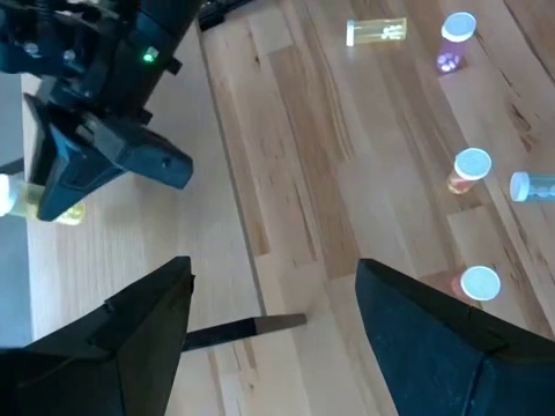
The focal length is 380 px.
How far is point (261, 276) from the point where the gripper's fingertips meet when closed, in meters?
0.30

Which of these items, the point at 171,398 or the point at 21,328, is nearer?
the point at 171,398

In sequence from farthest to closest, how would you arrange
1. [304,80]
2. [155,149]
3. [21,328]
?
[21,328] → [304,80] → [155,149]

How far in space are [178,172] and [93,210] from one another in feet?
0.40

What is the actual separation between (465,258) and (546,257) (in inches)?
2.53

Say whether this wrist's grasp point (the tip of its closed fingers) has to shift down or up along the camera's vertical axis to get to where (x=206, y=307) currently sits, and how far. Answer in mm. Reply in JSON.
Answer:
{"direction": "down", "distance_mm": 50}

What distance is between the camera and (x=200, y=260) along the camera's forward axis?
269 millimetres

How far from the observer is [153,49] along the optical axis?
218 millimetres

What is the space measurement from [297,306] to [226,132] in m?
0.23

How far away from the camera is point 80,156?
229 millimetres

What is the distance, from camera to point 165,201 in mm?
288

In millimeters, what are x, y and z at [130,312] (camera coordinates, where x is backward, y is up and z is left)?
(-68, -20, 28)

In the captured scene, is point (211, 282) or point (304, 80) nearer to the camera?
point (211, 282)

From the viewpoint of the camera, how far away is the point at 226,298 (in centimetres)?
25.7

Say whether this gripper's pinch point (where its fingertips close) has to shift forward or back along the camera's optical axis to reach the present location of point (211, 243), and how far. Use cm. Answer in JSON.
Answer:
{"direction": "forward", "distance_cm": 16.0}

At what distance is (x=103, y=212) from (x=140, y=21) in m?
0.16

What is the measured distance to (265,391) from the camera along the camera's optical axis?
1.236 ft

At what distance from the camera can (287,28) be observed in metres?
0.47

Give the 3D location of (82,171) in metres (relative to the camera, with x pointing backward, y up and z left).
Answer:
(-0.237, 0.024, 0.129)

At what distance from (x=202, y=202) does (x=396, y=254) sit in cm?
20.6

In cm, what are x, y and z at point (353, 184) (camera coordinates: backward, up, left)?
(-40.7, 2.5, -7.9)

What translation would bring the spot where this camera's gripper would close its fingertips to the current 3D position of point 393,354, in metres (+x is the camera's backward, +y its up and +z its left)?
(0.021, -0.014, -0.026)

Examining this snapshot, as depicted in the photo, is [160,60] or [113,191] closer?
[160,60]

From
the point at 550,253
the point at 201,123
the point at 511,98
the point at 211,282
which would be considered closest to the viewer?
the point at 211,282

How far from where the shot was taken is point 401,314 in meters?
0.09

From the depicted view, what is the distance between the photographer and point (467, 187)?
376mm

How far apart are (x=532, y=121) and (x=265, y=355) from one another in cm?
34.9
